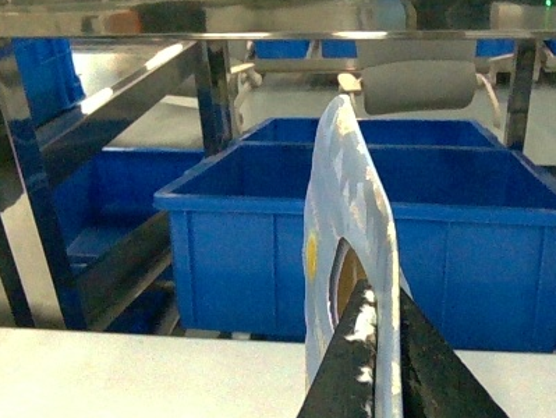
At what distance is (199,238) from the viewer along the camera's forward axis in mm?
661

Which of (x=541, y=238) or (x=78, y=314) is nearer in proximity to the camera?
(x=541, y=238)

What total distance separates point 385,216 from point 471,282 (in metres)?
0.56

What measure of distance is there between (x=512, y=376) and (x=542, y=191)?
0.26m

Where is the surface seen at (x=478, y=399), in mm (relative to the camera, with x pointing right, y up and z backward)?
(25, -24, -69)

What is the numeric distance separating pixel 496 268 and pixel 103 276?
53.5cm

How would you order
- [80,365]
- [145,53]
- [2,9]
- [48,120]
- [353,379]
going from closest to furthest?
1. [353,379]
2. [2,9]
3. [80,365]
4. [48,120]
5. [145,53]

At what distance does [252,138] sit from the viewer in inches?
43.45

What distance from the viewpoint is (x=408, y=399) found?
0.253 feet

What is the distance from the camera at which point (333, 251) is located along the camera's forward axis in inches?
5.55

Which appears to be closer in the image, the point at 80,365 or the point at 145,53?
the point at 80,365

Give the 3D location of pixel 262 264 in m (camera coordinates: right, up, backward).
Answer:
(-0.017, -0.062, -0.653)

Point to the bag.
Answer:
[346,190]

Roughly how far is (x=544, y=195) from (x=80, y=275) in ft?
1.97

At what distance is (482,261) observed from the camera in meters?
0.60

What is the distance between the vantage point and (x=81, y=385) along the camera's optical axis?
0.57 m

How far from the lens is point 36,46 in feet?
2.59

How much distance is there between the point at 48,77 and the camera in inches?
32.42
